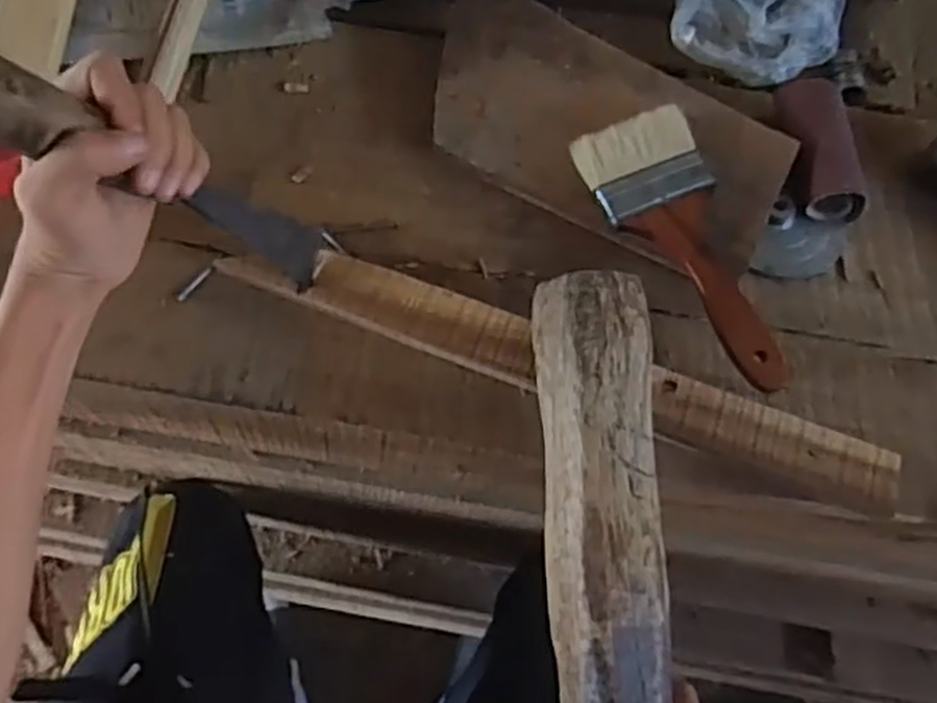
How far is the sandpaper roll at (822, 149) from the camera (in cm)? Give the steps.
Endpoints: (809, 75), (830, 224)
Actual span ≈ 10.1 cm
Apparent span = √((830 − 809)² + (224 − 75)²) = 150 px
Focal length ≈ 810 px
Depth = focal length × actual span ÷ apparent span = 810 × 10.1 ÷ 150 = 54.5 cm
